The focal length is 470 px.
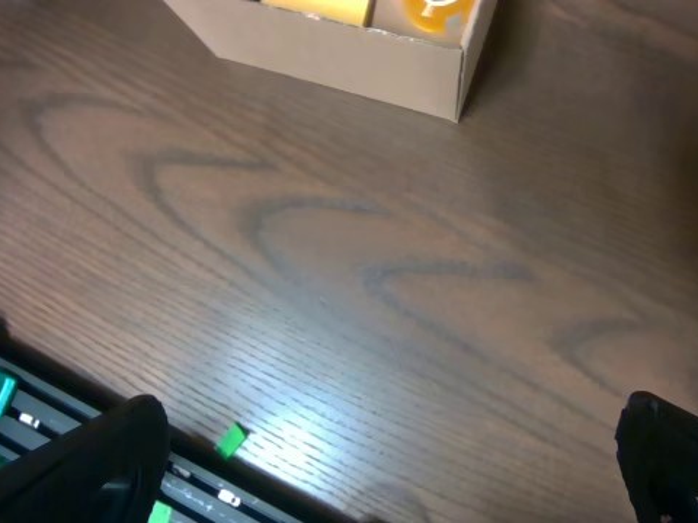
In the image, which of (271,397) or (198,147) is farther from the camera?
(198,147)

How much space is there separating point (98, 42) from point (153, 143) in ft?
0.324

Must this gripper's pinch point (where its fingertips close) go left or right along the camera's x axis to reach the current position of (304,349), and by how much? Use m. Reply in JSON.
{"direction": "left", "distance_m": 0.038}

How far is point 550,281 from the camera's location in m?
0.308

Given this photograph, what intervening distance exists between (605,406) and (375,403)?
0.151m

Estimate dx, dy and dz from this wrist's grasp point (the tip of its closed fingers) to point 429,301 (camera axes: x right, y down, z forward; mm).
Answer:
(49, -7, 227)

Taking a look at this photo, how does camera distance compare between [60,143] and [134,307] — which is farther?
[60,143]

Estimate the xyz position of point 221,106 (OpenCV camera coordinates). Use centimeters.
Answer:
(-9.5, -11.7, 36.3)

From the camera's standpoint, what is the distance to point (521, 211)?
31.5cm

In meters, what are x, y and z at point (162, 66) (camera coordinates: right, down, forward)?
(-0.144, -0.152, 0.376)

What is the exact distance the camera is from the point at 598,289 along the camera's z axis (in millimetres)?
301

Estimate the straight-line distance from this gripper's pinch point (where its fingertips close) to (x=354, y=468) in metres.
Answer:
0.251

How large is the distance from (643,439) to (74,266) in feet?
1.293

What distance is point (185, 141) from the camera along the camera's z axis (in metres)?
0.366

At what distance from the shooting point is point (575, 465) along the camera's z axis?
0.295 m

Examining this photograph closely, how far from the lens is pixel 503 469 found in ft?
0.996

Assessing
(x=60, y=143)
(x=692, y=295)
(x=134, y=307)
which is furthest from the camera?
(x=60, y=143)

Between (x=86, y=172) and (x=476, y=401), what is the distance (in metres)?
0.338

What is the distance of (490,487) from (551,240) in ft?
0.556

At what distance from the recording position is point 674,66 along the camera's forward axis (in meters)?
0.304

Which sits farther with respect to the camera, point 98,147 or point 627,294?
point 98,147

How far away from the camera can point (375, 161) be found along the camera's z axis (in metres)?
0.337

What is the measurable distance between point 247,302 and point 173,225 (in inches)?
3.24

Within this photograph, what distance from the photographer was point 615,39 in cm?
31.3

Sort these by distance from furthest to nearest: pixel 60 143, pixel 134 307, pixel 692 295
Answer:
pixel 60 143
pixel 134 307
pixel 692 295

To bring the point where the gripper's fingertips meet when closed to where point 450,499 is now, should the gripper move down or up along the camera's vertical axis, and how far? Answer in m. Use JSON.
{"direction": "down", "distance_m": 0.124}

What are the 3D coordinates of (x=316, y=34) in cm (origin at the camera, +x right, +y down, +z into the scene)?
(-1.8, -13.0, 26.9)
